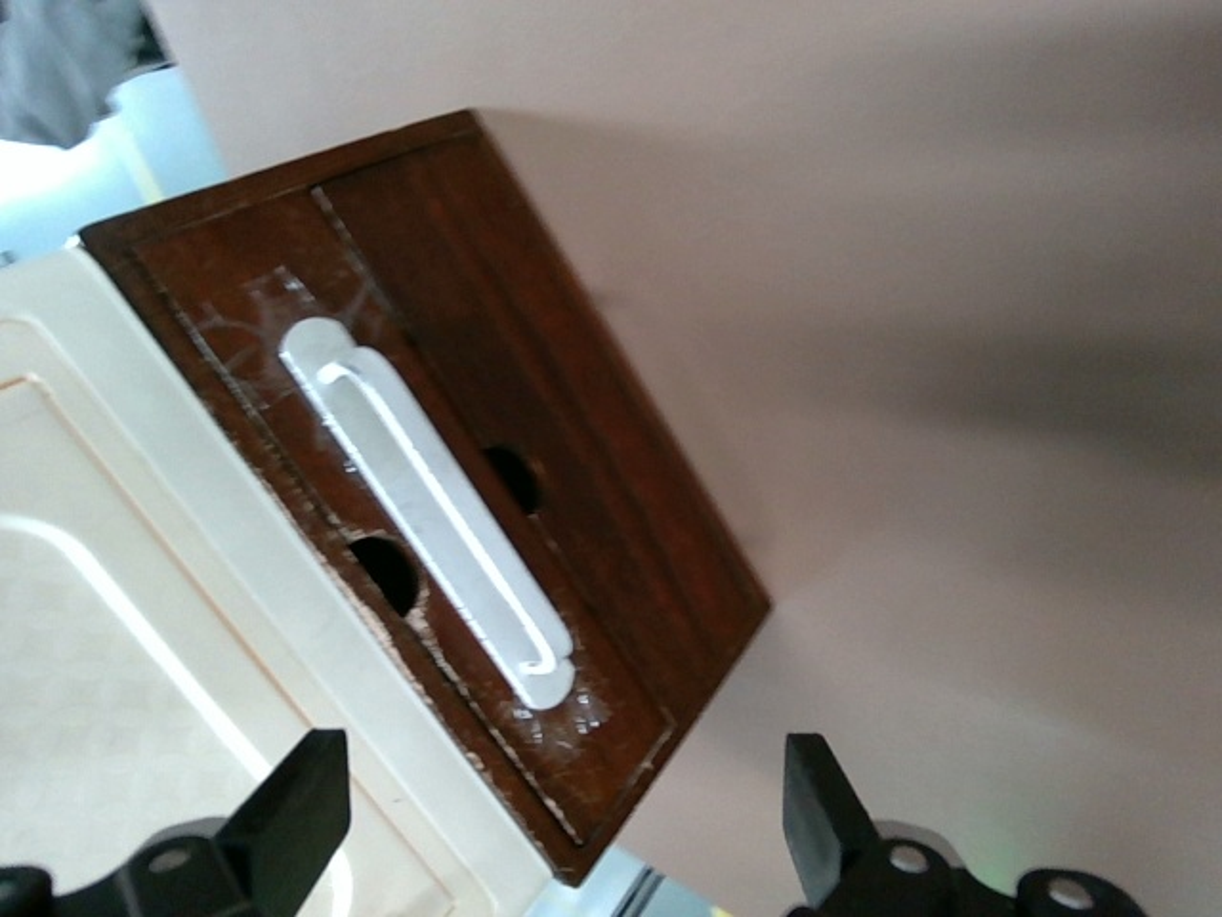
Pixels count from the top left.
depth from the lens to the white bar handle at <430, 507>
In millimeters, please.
330 millimeters
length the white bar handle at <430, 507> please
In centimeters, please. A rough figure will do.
21 centimeters
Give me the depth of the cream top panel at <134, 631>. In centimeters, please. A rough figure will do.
26 centimeters
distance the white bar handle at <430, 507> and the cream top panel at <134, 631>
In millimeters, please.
119 millimeters
